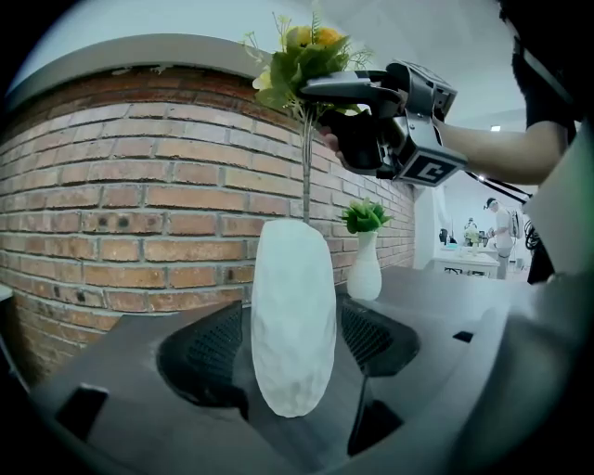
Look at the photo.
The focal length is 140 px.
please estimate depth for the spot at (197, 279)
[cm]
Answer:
27.5 cm
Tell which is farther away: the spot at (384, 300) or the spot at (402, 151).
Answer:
the spot at (384, 300)
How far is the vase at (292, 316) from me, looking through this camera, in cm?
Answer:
8.6 cm
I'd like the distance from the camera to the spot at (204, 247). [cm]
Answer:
28.6 cm
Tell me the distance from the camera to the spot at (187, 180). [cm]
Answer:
25.8 cm
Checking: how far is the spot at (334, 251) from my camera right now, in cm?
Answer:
51.2 cm
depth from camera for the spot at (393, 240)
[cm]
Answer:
83.6 cm
